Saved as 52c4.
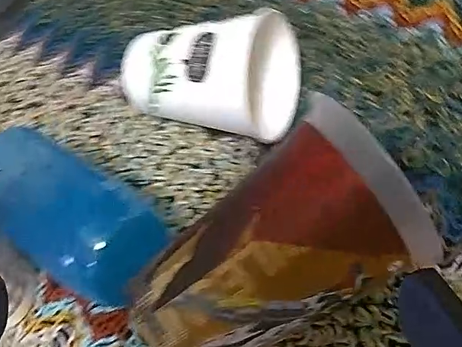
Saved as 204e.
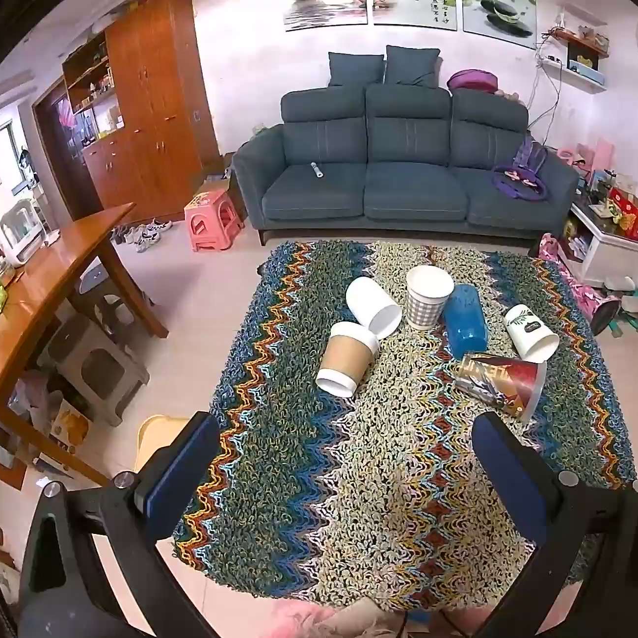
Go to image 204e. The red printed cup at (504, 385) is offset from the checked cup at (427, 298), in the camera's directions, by 8.0 cm right, 11.2 cm down and 8.3 cm back.
